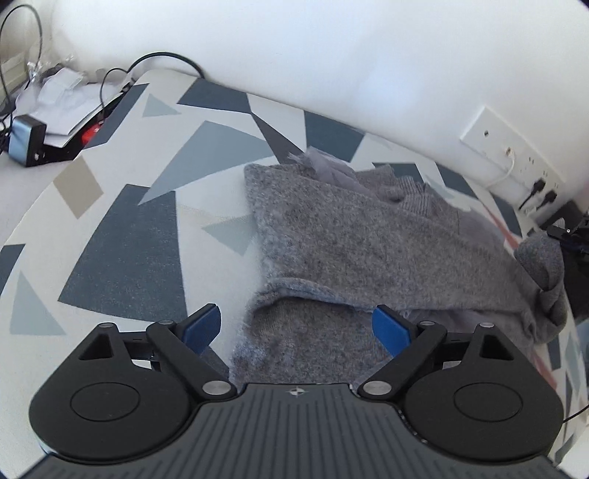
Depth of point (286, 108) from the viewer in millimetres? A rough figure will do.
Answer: approx. 380mm
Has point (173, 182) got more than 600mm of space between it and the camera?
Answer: no
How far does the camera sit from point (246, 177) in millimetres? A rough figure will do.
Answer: approx. 251mm
